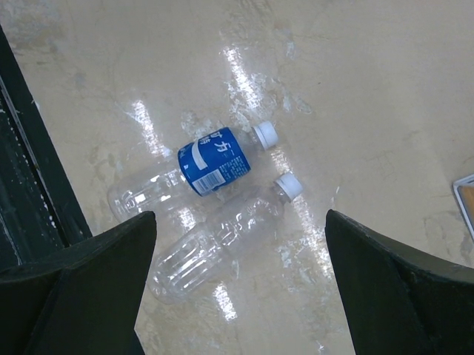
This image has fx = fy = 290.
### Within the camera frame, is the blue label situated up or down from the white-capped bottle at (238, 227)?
up

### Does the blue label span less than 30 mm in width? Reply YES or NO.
NO.

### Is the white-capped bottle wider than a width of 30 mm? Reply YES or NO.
YES.

